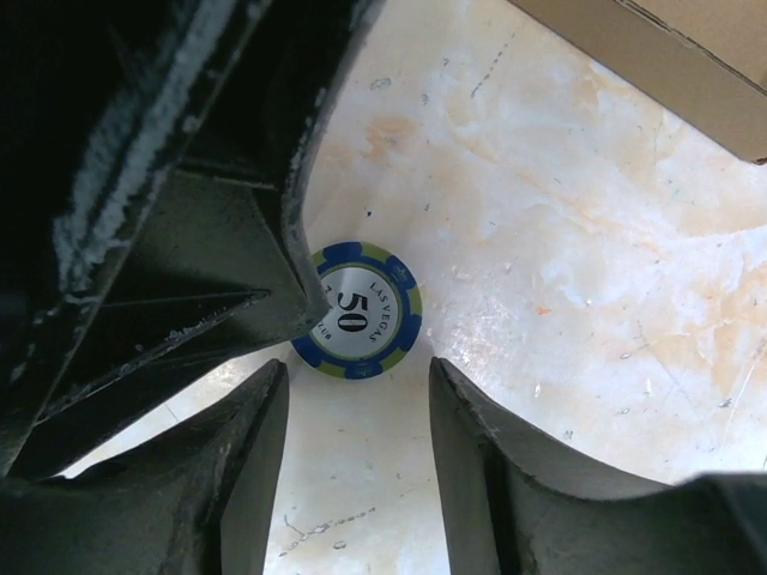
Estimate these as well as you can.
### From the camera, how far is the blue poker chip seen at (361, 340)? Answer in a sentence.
The camera sees the blue poker chip seen at (361, 340) at a depth of 6.0 inches.

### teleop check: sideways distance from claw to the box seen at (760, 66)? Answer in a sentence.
With respect to the gripper tips, the lateral displacement of the box seen at (760, 66) is 4.6 inches right.

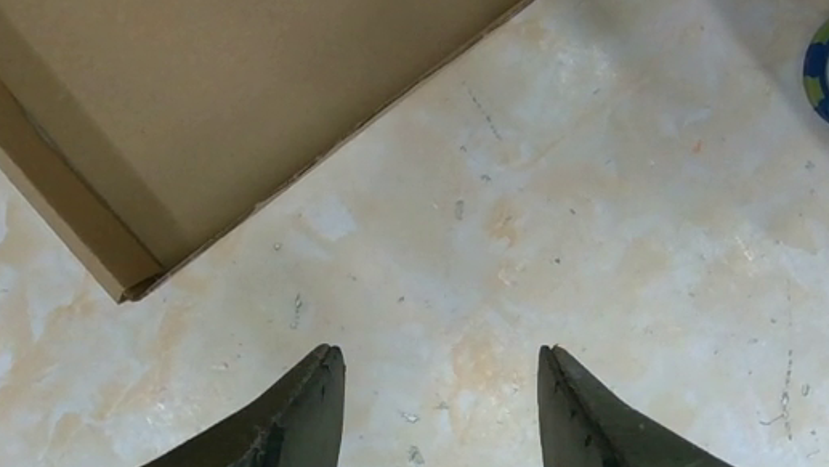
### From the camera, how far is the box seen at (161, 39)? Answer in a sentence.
The camera sees the box seen at (161, 39) at a depth of 8.3 inches.

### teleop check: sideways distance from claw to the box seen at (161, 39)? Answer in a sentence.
With respect to the gripper tips, the lateral displacement of the box seen at (161, 39) is 3.4 inches left.

